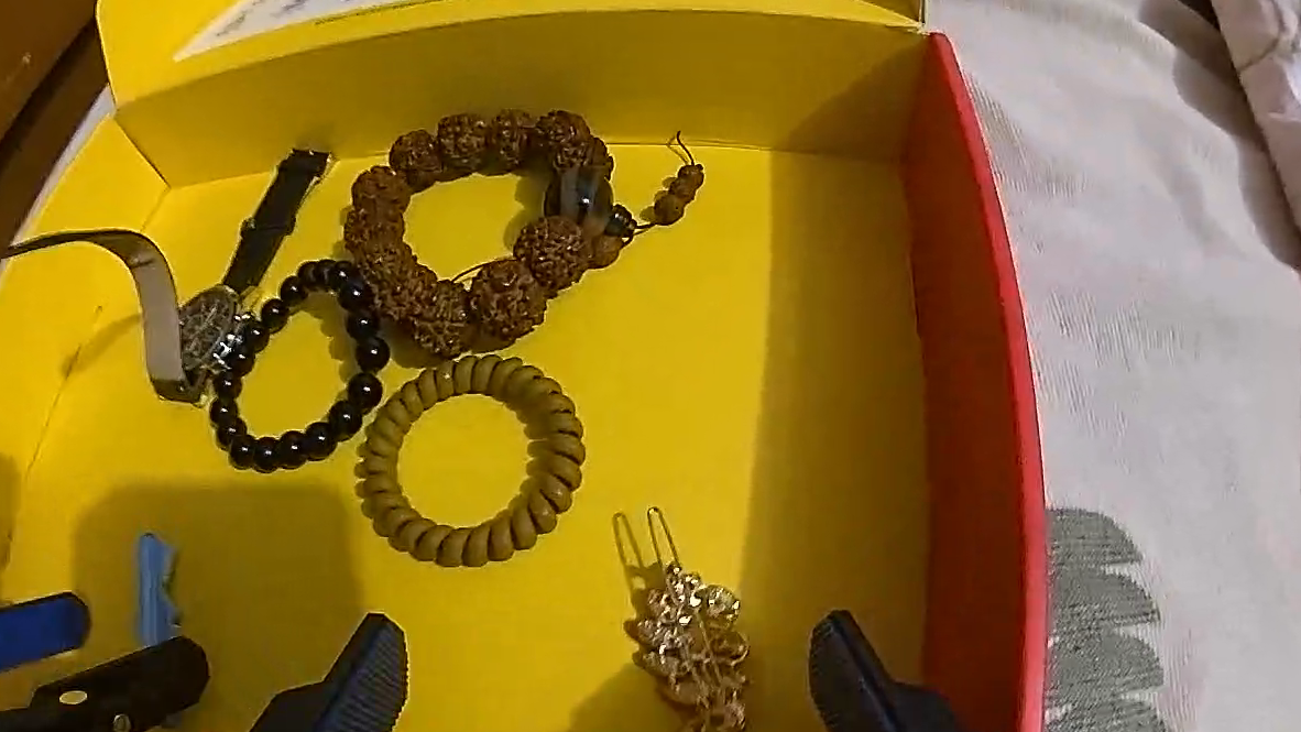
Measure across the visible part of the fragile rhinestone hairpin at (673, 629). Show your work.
Real size ≈ 2.2 cm
Endpoints: (635, 637), (736, 616)
Apparent size = √((736 - 635)² + (637 - 616)²) = 103 px
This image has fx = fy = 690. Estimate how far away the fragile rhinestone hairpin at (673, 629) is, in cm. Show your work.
Depth = focal length × real size / apparent size = 690 × 2.2 / 103 = 14.7 cm
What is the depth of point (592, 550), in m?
0.155
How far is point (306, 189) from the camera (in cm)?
22.5
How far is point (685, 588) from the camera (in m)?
0.144
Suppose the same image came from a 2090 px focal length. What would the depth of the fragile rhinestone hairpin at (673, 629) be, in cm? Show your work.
Depth = focal length × real size / apparent size = 2090 × 2.2 / 103 = 44.6 cm
